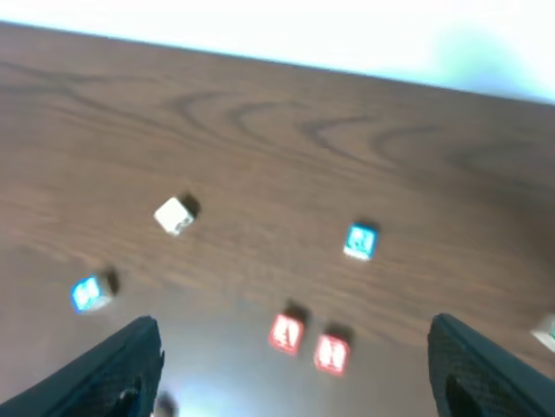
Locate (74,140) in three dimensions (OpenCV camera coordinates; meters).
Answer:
(-0.298, -0.100, 0.557)

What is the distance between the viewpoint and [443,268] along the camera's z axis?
44.8cm

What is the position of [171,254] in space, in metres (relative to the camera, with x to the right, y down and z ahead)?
(-0.136, 0.059, 0.488)

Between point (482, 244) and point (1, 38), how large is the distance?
80.9 cm

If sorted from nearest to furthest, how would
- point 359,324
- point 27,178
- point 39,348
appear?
point 359,324 < point 39,348 < point 27,178

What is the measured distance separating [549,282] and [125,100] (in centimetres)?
62.2

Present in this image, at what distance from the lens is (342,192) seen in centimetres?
49.0

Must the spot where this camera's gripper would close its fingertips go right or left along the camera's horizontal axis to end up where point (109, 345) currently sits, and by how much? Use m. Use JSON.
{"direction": "left", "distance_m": 0.037}

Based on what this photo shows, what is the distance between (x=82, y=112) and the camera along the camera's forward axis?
572 millimetres

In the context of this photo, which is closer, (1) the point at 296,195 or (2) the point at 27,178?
(1) the point at 296,195

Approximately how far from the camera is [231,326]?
453 mm

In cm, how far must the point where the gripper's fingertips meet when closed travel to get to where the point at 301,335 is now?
36.5

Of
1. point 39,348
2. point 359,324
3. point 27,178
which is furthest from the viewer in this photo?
point 27,178

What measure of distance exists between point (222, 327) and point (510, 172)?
41.6cm

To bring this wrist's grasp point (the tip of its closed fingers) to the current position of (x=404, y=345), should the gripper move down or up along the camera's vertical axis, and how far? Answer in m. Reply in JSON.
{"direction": "down", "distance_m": 0.123}

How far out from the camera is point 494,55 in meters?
0.467

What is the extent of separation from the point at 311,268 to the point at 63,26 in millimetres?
576

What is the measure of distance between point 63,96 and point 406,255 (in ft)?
1.826

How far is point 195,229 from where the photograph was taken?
495 millimetres

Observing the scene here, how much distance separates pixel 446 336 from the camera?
8.2 cm

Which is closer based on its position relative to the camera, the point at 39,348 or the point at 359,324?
the point at 359,324

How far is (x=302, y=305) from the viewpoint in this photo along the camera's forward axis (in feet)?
1.482

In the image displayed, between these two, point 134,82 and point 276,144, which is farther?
point 134,82

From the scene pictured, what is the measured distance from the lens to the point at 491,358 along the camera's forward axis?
6.8cm

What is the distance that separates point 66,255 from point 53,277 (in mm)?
31

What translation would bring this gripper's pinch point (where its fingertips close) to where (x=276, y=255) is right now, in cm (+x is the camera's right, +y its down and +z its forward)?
(-0.3, 2.4, 37.9)

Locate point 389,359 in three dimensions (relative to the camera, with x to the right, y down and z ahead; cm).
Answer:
(12.7, 17.2, 42.3)
